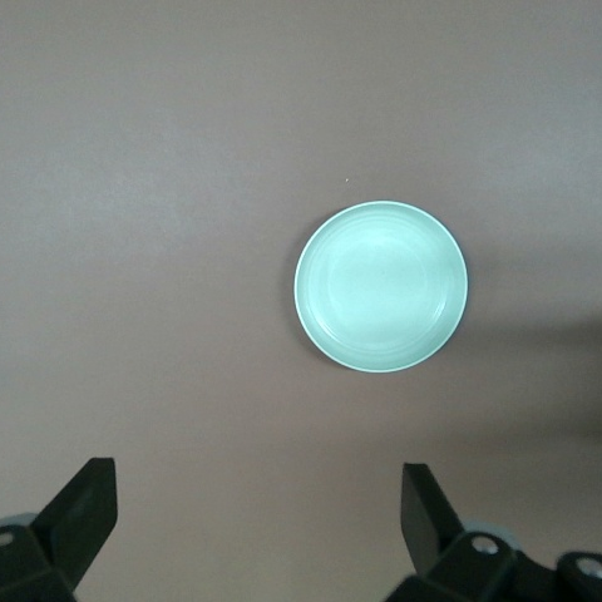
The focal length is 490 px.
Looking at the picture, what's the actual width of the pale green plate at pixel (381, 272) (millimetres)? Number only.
184
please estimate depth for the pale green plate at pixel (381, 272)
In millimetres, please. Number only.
537
